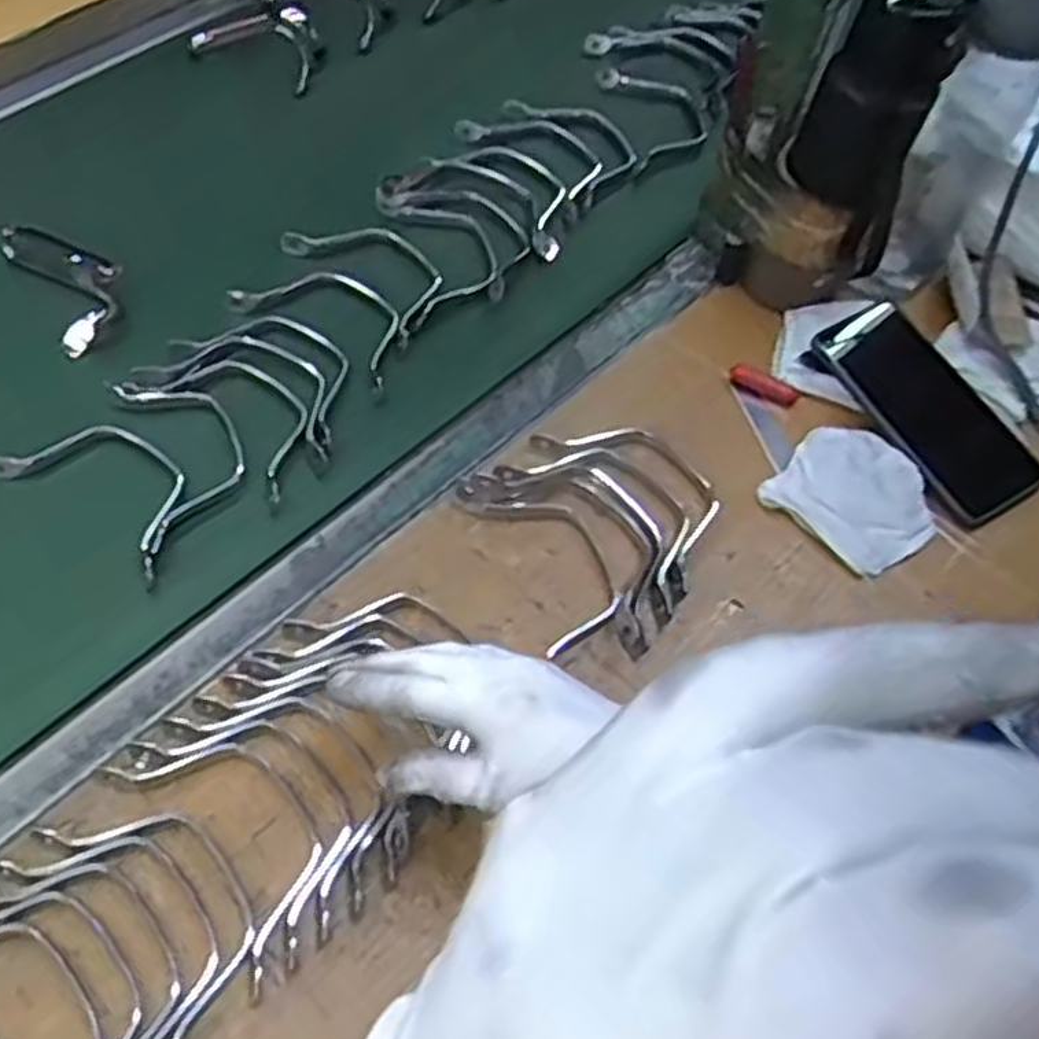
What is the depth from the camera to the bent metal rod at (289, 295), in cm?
70.0
